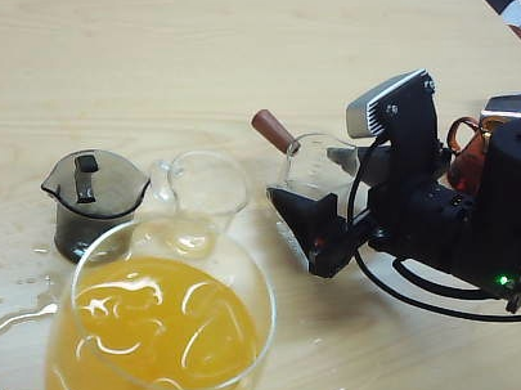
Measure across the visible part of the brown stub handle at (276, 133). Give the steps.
True span ≈ 4.0 cm
Opposite edges: (256, 114), (289, 146)
Apparent span = √((289 − 256)² + (146 − 114)²) = 46 px
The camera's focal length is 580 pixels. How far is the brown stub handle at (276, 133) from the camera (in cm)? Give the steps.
Depth = focal length × true span ÷ apparent span = 580 × 4.0 ÷ 46 = 50.4 cm
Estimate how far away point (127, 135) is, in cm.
49.6
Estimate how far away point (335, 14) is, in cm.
71.2
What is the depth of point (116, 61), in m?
0.55
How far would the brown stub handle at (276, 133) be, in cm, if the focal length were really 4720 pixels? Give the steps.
Depth = focal length × true span ÷ apparent span = 4720 × 4.0 ÷ 46 = 410.4 cm
